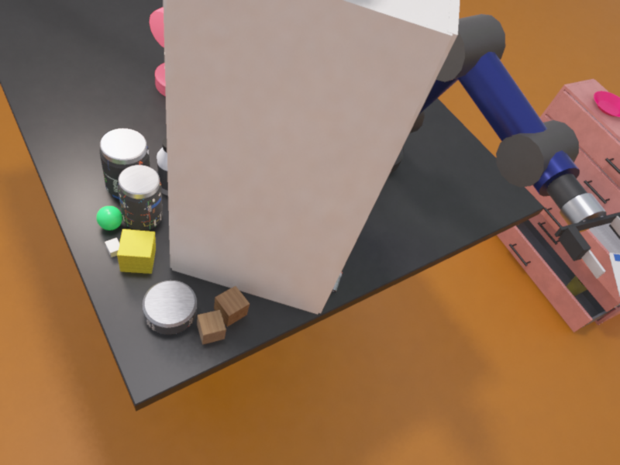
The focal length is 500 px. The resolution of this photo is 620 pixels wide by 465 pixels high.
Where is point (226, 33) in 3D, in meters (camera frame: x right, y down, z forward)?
(-0.083, -0.198, 0.498)

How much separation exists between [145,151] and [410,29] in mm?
578

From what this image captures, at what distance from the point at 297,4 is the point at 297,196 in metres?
0.258

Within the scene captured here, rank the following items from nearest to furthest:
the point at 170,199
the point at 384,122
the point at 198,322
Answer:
the point at 384,122
the point at 170,199
the point at 198,322

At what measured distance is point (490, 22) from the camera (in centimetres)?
83.2

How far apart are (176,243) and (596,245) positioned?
5.410ft

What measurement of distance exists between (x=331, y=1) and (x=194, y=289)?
562 millimetres

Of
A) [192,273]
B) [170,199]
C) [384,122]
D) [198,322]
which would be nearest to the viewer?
[384,122]

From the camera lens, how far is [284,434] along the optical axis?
1573 millimetres

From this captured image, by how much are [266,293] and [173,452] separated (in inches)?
34.57

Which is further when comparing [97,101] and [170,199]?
[97,101]

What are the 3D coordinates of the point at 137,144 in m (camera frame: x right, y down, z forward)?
(-0.304, -0.155, 0.883)

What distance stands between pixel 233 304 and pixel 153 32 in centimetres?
60.3

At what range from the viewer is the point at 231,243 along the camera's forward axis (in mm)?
777

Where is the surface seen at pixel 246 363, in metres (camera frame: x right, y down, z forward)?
(-0.212, 0.441, 1.681)

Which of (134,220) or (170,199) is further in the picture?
(134,220)

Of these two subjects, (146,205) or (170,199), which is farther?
(146,205)

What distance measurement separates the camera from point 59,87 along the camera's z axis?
3.541 feet

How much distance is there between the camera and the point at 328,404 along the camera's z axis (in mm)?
1659

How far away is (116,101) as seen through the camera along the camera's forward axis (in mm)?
1090

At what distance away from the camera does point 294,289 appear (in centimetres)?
84.1

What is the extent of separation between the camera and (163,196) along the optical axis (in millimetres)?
968

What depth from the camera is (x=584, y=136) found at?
1.913 metres
